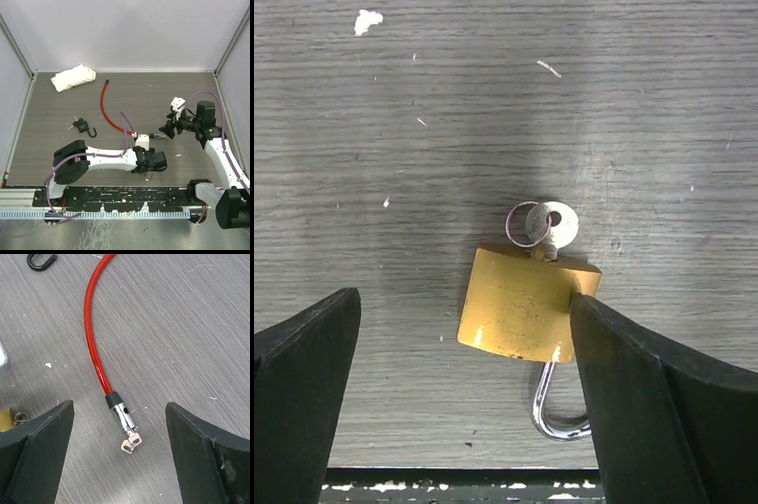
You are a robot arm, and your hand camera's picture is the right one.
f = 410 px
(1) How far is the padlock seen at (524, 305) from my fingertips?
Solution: Approx. 0.022 m
